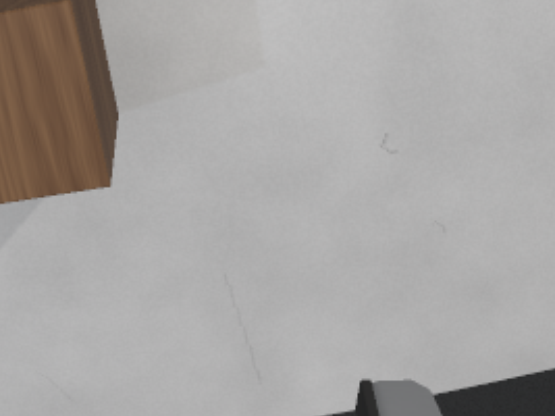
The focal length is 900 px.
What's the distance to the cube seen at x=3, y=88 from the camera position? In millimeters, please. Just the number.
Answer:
151
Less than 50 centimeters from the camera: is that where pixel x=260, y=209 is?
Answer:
yes
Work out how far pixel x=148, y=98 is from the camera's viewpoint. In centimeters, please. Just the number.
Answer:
19.4
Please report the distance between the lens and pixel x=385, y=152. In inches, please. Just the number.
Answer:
8.1
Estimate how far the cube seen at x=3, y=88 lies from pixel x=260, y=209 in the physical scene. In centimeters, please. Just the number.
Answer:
7.6
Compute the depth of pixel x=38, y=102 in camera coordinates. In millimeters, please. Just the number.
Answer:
154
